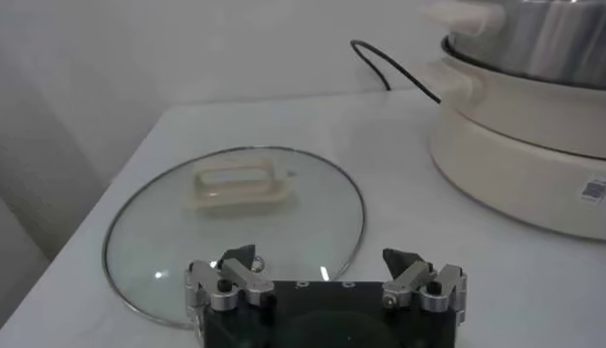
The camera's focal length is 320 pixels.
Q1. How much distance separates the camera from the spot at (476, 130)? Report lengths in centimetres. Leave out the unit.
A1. 32.4

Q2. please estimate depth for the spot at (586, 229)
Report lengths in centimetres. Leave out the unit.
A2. 29.1

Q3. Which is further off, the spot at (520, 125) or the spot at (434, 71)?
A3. spot at (434, 71)

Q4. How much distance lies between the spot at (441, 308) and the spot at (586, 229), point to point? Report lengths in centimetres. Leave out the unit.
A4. 24.4

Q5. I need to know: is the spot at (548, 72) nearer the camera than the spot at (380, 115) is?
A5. Yes.

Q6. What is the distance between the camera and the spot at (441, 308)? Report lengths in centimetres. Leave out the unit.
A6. 14.7

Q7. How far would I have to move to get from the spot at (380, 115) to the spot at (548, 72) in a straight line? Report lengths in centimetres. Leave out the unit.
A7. 31.6

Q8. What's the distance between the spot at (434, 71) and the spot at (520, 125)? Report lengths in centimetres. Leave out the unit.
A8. 10.3

